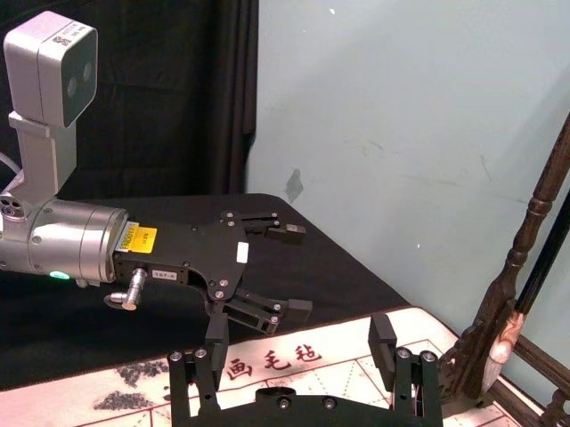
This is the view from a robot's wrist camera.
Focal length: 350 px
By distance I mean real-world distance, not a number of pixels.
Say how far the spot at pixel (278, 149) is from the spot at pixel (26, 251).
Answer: 0.620 meters
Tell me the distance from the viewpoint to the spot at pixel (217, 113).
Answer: 0.861 meters
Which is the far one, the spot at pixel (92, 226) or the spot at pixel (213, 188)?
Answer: The spot at pixel (213, 188)
